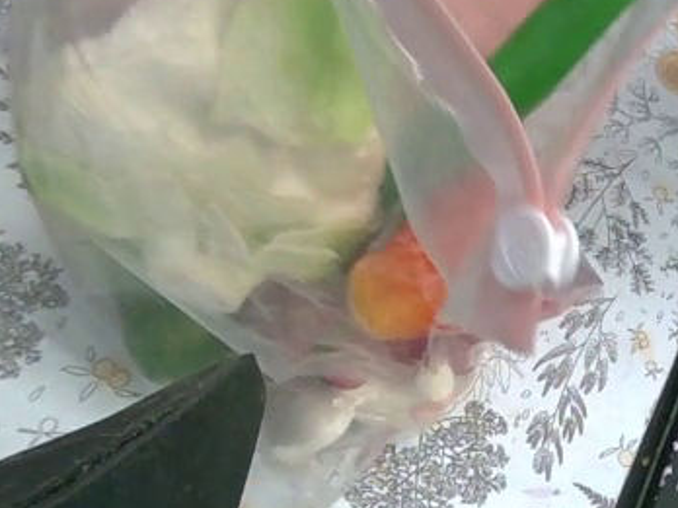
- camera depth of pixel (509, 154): 15.9cm.
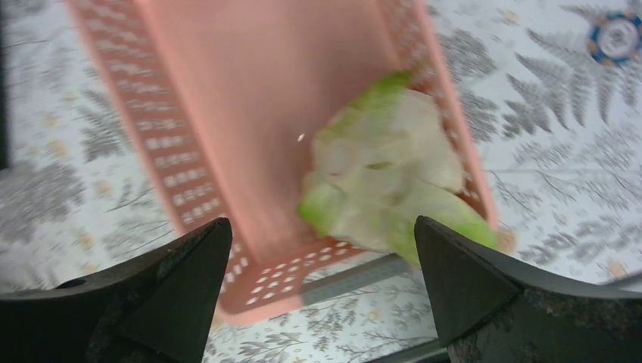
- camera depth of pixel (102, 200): 32.5cm.
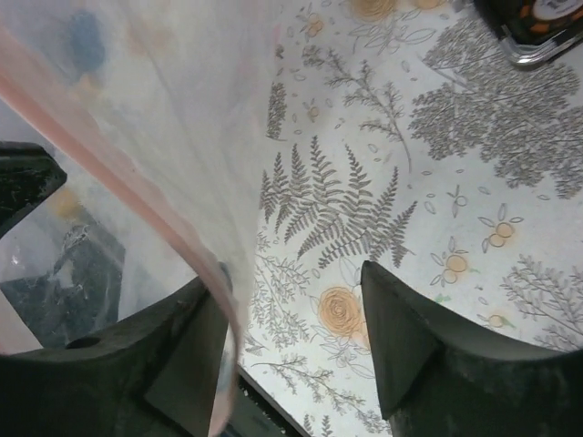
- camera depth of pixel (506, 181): 23.9cm.
